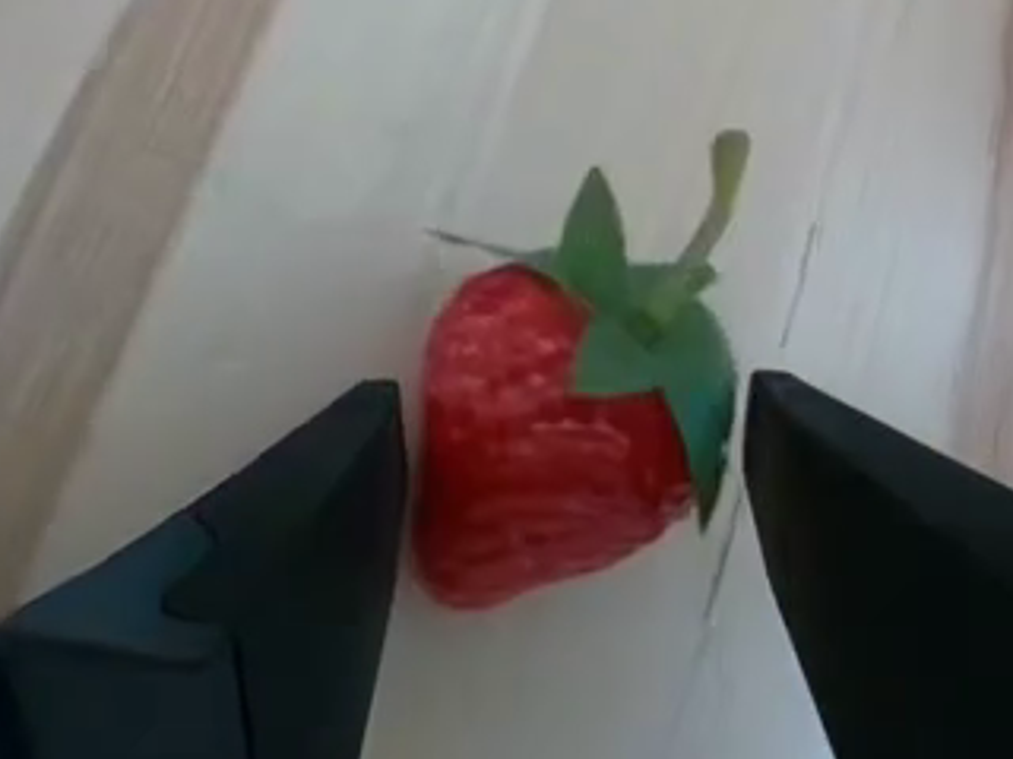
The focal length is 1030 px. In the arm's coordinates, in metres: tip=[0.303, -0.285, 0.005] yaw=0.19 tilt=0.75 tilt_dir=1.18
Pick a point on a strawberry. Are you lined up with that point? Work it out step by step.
Strawberry: pixel (565, 434)
Going straight down, the gripper lands at: (567, 423)
Gap right in the picture ≈ -0.005 m
Gap up in the picture ≈ -0.002 m
Picture right, in the arm's axes = (cos(yaw), sin(yaw)) = (cos(0.19), sin(0.19)) = (0.982, 0.189)
Picture up, in the arm's axes = (-sin(yaw), cos(yaw)) = (-0.189, 0.982)
Move = gap right · picture right + gap up · picture up = -0.005 · (0.982, 0.189) + (-0.002) · (-0.189, 0.982) = (-0.005, -0.003) m
New position = tip + move = (0.303, -0.285) + (-0.005, -0.003) = (0.298, -0.288) m
Distance to move = √((-0.005)² + (-0.003)²) = 0.006 m
Lined up (within 0.02 m)? 0.006 < 0.02, so yes
